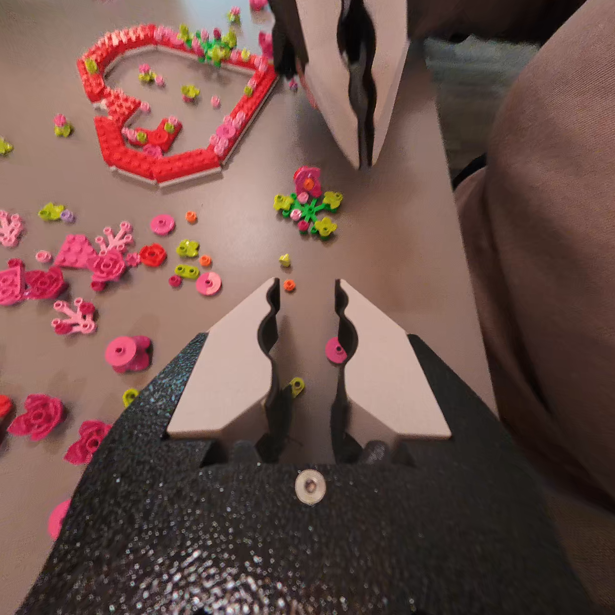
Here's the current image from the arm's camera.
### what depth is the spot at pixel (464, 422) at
around 65 mm

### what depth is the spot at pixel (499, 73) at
around 1516 mm

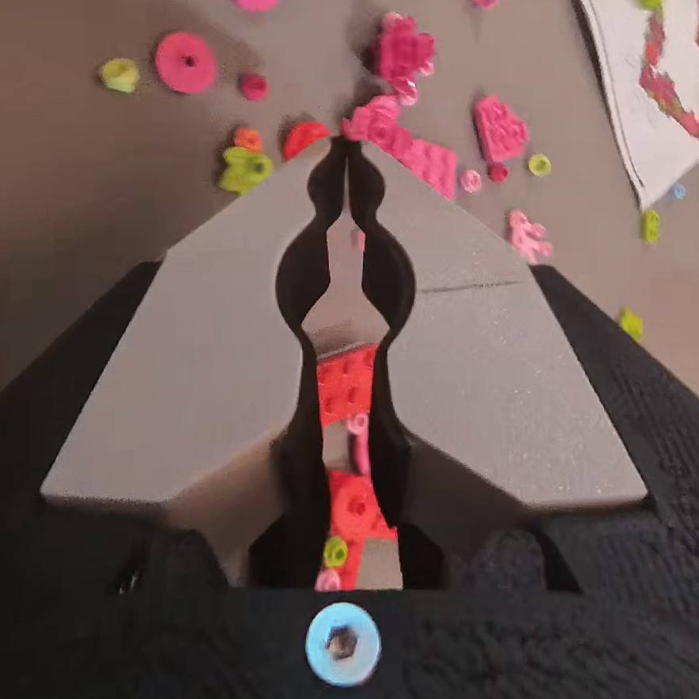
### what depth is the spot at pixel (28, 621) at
around 62 mm

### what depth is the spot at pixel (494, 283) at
around 93 mm

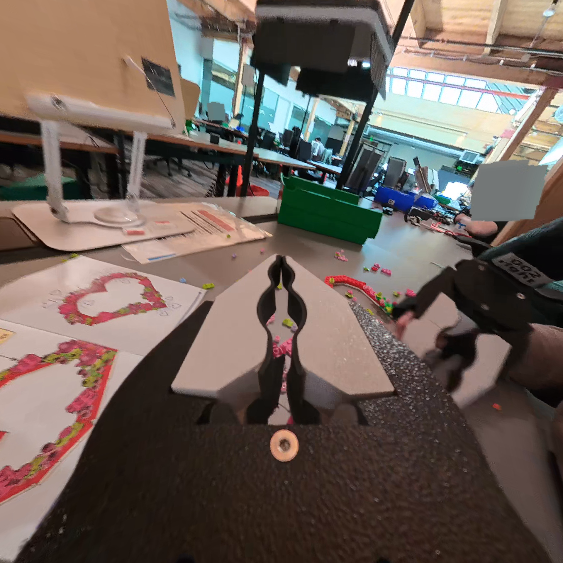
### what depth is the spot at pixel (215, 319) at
around 87 mm

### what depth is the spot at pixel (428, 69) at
around 4713 mm

